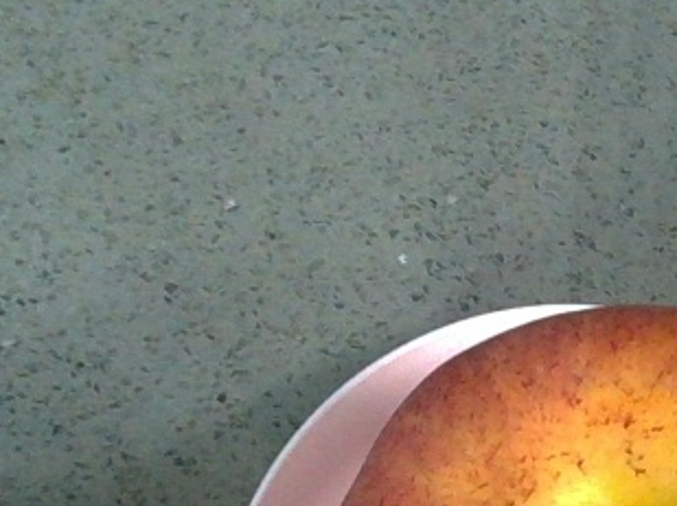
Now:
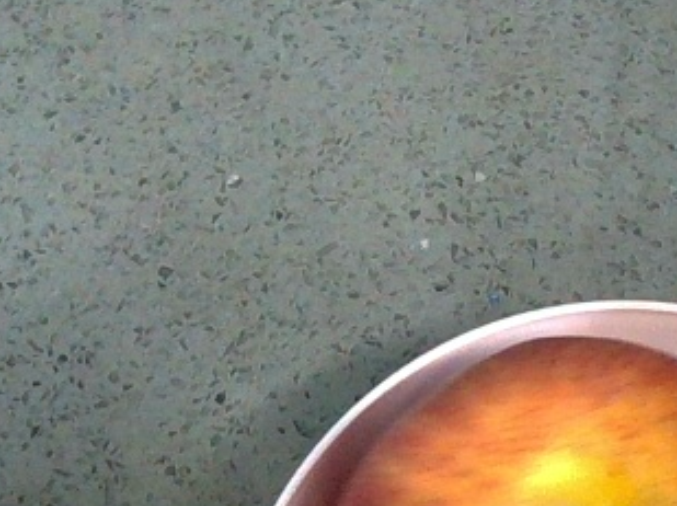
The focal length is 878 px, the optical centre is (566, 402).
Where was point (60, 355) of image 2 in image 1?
[77, 362]
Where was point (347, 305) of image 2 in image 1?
[333, 314]
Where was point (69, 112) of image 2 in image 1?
[81, 147]
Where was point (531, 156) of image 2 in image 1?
[497, 180]
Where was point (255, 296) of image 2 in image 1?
[251, 308]
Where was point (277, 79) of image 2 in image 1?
[268, 115]
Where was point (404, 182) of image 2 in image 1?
[383, 205]
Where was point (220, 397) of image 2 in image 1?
[221, 397]
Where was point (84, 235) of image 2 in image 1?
[97, 256]
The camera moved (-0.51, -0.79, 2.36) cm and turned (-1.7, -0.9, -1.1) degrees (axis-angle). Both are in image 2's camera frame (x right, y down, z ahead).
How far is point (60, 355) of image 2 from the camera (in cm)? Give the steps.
Match in image 1: (77, 362)
Lens distortion: small
Without the rotation = (77, 362) rotated by (1.7, 0.9, 1.1) degrees = (95, 327)
Disparity in x = 95 - 60 = 35 px
Pixels from centre = 95 - 566 = -471 px
Depth = (focal length * move right - pixels from centre * move ahead) / disparity = (878 * (-0.51) - (-471) * 2.36) / 35 = (-447.78 - (-1111.56)) / 35 = 663.78 / 35 = 19.0 cm
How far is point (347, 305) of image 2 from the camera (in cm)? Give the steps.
Match in image 1: (333, 314)
Lens distortion: small
Without the rotation = (333, 314) rotated by (1.7, 0.9, 1.1) degrees = (349, 284)
Disparity in y = 284 - 305 = -21 px
Pixels from centre = 284 - 402 = -118 px
Depth = (focal length * move down - pixels from centre * move ahead) / disparity = (878 * (-0.79) - (-118) * 2.36) / (-21) = (-693.62 - (-278.48)) / (-21) = -415.14 / (-21) = 19.8 cm
